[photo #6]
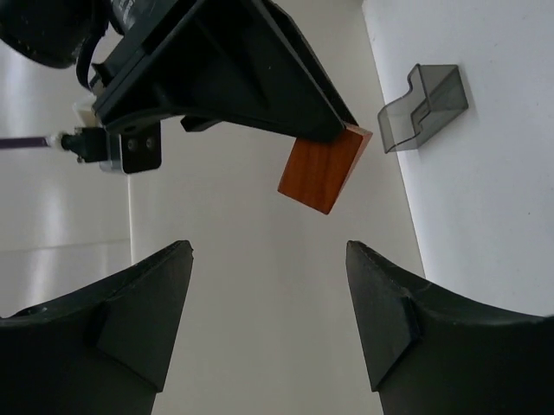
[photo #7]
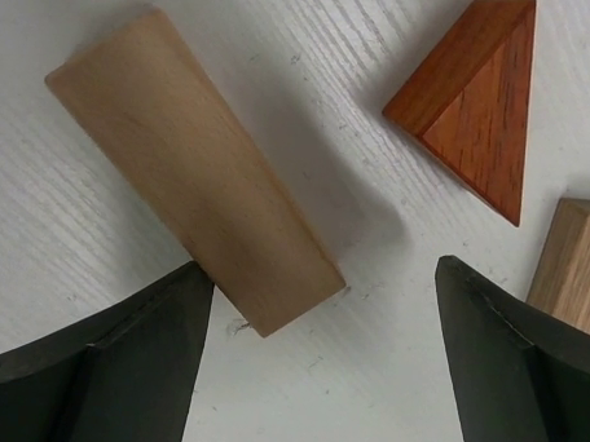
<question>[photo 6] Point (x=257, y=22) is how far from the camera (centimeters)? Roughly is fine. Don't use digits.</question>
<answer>Fourteen centimetres</answer>
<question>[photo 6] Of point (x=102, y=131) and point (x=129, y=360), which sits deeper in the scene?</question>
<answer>Point (x=102, y=131)</answer>
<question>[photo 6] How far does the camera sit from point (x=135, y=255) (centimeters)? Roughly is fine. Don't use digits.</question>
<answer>Fifty-nine centimetres</answer>
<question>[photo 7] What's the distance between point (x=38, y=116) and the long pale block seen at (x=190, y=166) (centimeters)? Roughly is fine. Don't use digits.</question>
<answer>Four centimetres</answer>
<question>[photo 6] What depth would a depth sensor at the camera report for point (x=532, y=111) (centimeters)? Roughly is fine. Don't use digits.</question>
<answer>Thirty-eight centimetres</answer>
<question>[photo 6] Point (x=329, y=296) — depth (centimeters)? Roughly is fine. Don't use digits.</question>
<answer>Sixty-two centimetres</answer>
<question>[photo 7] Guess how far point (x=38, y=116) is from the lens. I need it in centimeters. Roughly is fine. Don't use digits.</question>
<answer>Thirteen centimetres</answer>
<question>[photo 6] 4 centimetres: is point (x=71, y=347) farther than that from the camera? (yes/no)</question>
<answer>Yes</answer>
